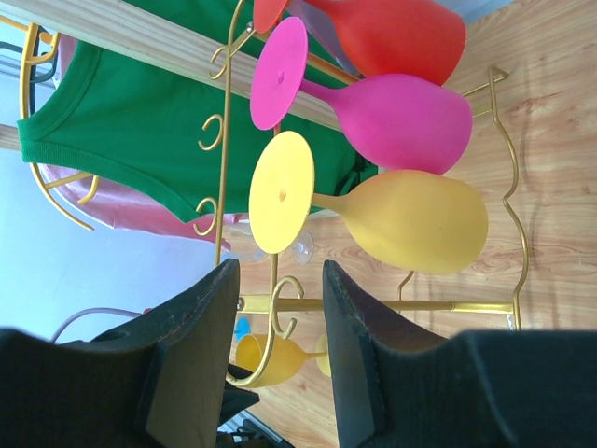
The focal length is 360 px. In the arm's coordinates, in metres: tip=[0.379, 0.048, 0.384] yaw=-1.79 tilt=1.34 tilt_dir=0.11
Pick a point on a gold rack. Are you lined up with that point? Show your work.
Gold rack: pixel (466, 304)
Where the gripper would land if lowered vertically: (588, 306)
Offset right in the image ≈ -0.107 m
Offset up in the image ≈ 0.007 m
Image right, in the arm's axes = (cos(yaw), sin(yaw)) = (cos(-1.79), sin(-1.79)) = (-0.217, -0.976)
Image up, in the arm's axes = (-sin(yaw), cos(yaw)) = (0.976, -0.217)
Move = offset right × image right + offset up × image up = -0.107 × (-0.217, -0.976) + 0.007 × (0.976, -0.217) = (0.030, 0.103) m
Goal = tip + move = (0.379, 0.048) + (0.030, 0.103) = (0.409, 0.151) m
Length of the move = √(0.030² + 0.103²) = 0.107 m
Lined up (within 0.02 m)? 0.107 ≥ 0.02, so no
